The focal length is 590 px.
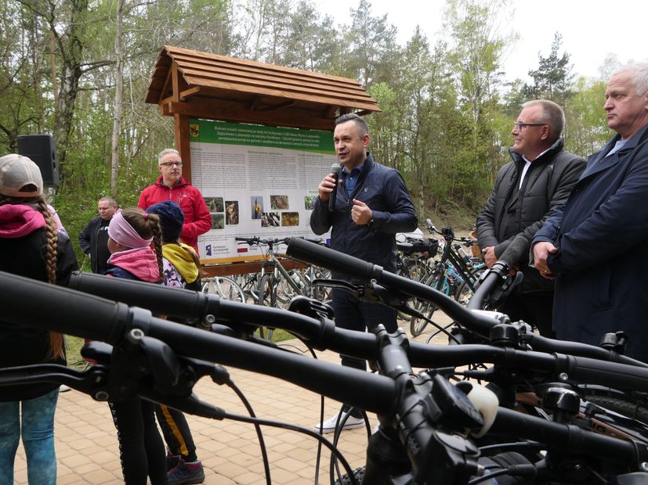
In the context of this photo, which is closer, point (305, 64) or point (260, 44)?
point (260, 44)

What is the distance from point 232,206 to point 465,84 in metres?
28.8

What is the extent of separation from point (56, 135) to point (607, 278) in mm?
14364

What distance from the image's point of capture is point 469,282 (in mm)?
8712

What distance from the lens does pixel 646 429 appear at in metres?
1.37

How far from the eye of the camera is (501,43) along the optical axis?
32798mm

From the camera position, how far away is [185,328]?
2.62 feet

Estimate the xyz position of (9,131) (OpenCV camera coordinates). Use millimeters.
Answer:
(-7607, -2682, 14551)

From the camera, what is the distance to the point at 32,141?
675cm

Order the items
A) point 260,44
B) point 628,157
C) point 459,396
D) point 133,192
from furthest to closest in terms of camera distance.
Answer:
1. point 260,44
2. point 133,192
3. point 628,157
4. point 459,396

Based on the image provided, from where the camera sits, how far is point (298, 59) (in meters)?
30.2

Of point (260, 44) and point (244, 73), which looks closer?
point (244, 73)

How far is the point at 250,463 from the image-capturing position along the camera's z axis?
3.92m

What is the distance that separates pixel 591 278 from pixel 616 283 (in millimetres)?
118

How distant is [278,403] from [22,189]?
9.87 ft

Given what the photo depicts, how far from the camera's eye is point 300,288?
8632mm

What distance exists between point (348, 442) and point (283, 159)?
426 cm

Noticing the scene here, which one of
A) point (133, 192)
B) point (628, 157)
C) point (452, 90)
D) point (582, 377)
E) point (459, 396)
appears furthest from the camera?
point (452, 90)

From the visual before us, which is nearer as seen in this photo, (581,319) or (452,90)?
(581,319)

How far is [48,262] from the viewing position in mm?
2846

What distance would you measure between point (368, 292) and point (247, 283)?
24.5 ft

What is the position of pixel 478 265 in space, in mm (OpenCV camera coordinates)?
(2343, 351, 8855)

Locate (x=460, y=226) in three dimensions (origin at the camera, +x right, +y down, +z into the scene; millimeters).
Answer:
(7728, -906, 33143)
